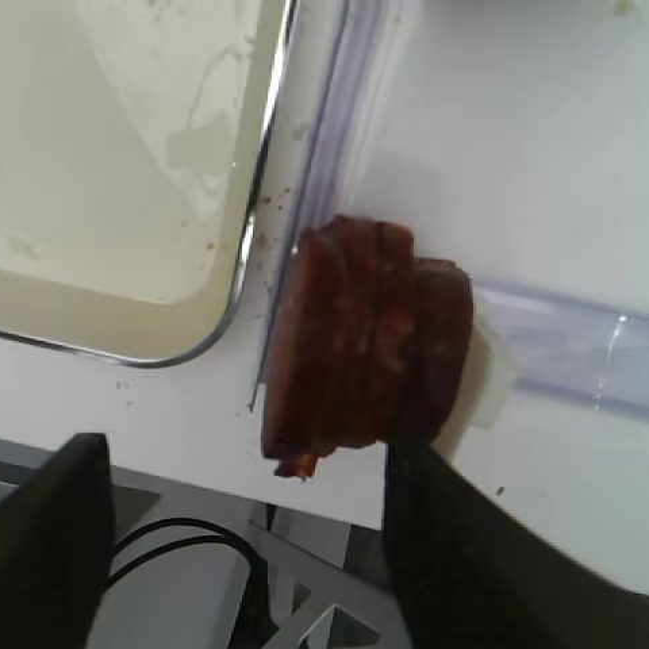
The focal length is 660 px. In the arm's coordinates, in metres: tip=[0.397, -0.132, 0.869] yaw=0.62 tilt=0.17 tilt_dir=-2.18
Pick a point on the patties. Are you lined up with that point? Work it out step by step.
Patties: at (368, 346)
Spot straight below the gripper: (273, 385)
Gap right in the picture ≈ 0.021 m
Gap up in the picture ≈ 0.009 m
Picture right, in the arm's axes = (cos(yaw), sin(yaw)) = (cos(0.62), sin(0.62)) = (0.814, 0.581)
Picture up, in the arm's axes = (-sin(yaw), cos(yaw)) = (-0.581, 0.814)
Move = gap right * picture right + gap up * picture up = 0.021 * (0.814, 0.581) + 0.009 * (-0.581, 0.814) = (0.012, 0.020) m
Goal = tip + move = (0.397, -0.132) + (0.012, 0.020) = (0.409, -0.112) m
Length of the move = sqrt(0.012^2 + 0.020^2) = 0.023 m
Lined up (within 0.02 m)? 0.023 >= 0.02, so no
